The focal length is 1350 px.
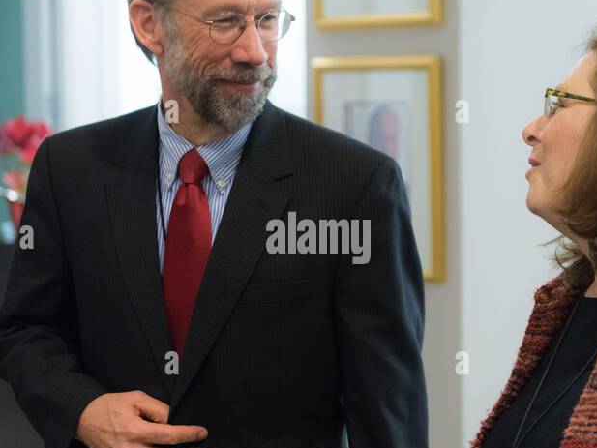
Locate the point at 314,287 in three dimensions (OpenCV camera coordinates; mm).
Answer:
(22, 85, 1784)

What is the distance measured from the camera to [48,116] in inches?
276

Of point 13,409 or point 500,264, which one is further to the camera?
point 13,409

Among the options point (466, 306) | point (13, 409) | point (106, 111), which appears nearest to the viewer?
point (466, 306)

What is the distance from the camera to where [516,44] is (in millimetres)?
3783

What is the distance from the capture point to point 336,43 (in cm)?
402

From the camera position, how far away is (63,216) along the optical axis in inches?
74.5

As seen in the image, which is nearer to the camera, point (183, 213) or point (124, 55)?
point (183, 213)

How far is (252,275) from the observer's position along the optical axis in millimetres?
1778

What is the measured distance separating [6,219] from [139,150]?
18.1 ft

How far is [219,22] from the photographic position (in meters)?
1.83

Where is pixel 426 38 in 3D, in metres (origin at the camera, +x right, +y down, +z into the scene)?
(0.36, -0.52, 3.79)

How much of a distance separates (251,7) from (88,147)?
312 millimetres

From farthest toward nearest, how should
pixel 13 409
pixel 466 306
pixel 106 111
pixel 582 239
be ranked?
pixel 106 111
pixel 13 409
pixel 466 306
pixel 582 239

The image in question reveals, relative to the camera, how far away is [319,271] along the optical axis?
1.78 m

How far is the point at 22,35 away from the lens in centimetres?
710

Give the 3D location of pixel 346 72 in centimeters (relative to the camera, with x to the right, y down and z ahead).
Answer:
(14, -44, 397)

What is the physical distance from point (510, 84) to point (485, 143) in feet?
0.59

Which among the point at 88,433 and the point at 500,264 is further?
the point at 500,264

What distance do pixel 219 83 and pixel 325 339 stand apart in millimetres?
373

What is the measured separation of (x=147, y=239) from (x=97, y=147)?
0.18m

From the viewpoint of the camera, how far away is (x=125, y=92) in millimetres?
7401

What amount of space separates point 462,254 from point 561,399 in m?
2.14
